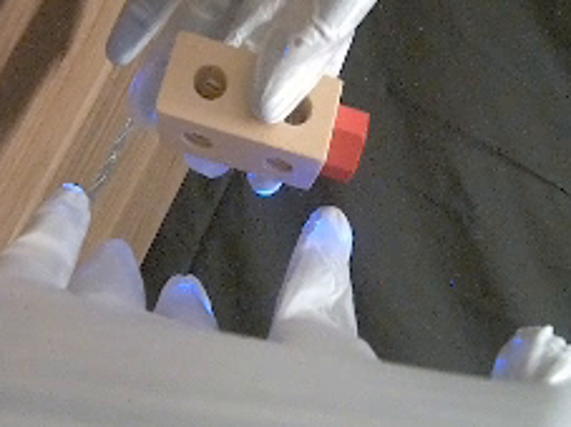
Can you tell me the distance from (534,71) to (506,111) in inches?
2.55

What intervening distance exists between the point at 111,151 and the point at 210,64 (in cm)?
23.9

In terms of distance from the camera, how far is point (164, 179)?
1.958ft

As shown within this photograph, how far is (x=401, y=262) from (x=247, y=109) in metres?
0.540

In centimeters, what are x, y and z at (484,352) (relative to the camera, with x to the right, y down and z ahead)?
(23.9, 15.8, 69.3)

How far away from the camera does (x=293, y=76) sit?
185mm

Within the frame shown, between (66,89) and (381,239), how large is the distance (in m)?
0.474

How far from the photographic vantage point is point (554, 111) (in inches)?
29.67

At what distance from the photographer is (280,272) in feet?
2.217

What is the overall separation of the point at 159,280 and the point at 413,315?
0.311 metres

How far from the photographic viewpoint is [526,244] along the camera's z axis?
2.365 feet

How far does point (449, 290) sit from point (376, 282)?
91 millimetres

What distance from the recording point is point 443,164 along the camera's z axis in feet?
2.389

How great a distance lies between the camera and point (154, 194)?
57.7 centimetres

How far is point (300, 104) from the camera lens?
0.197 m

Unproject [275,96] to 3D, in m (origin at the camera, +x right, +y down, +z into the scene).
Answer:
(-0.004, -0.035, 0.186)

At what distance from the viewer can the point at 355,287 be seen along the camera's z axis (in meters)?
0.692

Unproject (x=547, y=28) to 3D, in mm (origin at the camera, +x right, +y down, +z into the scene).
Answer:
(343, -225, 772)
